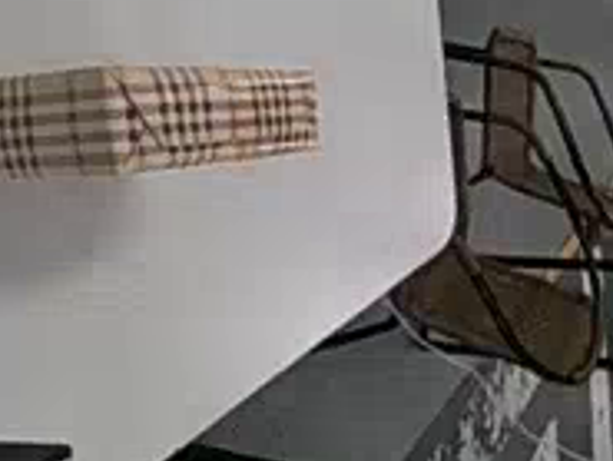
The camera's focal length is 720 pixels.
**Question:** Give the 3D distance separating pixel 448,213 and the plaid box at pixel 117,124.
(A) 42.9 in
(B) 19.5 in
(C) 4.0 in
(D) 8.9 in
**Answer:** B

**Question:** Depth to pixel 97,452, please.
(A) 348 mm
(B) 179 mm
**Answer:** A

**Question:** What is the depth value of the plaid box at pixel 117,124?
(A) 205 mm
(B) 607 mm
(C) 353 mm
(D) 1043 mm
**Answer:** A

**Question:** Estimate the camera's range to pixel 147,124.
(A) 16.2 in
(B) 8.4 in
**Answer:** B

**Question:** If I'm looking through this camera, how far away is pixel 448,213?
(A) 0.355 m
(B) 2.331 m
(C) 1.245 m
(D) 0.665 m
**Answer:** D

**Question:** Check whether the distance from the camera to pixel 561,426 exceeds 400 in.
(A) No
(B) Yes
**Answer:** A

